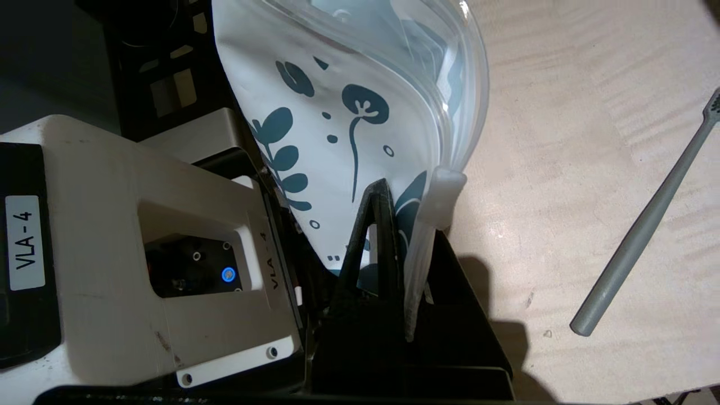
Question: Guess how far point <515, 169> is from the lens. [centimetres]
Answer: 24.0

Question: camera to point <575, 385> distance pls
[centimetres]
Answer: 21.2

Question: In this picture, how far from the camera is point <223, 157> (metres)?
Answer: 0.401

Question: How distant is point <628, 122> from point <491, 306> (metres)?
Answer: 0.145

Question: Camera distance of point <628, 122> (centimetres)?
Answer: 22.9

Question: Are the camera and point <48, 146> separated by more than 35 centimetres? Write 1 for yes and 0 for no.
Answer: 0

